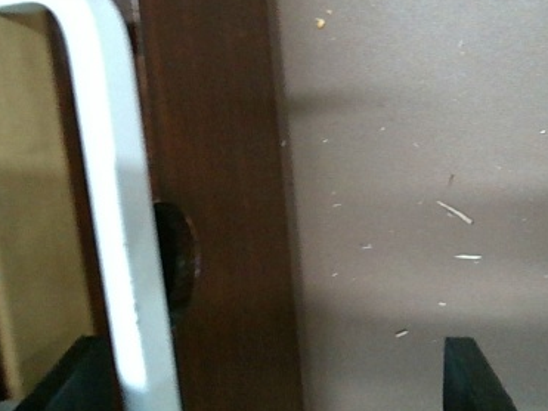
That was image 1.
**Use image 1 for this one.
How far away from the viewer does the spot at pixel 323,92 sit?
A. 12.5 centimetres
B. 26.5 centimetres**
B

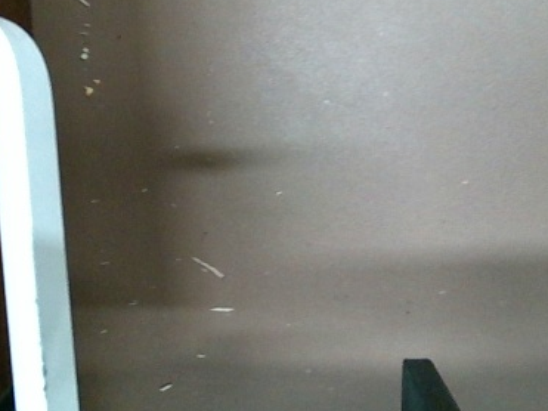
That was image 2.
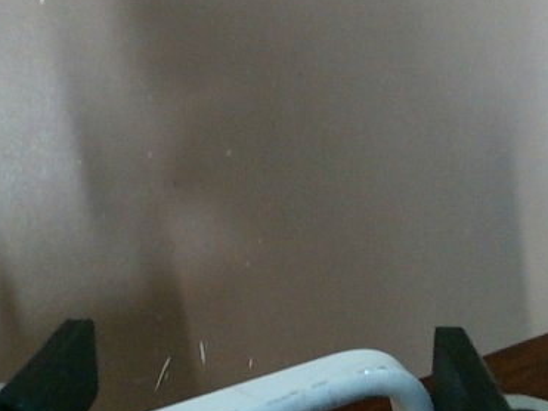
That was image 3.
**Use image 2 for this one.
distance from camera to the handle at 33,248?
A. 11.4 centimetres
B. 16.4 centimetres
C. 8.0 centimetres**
A

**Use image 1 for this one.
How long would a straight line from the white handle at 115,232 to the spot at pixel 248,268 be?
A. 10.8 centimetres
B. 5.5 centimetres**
A

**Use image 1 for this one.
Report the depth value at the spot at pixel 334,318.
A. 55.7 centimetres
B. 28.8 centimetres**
B

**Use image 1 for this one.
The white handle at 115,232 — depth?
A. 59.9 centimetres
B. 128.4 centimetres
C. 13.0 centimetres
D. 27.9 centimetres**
C

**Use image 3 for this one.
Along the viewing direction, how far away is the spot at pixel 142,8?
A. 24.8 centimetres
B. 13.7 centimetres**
A

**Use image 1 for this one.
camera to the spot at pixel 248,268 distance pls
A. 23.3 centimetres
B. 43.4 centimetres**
A

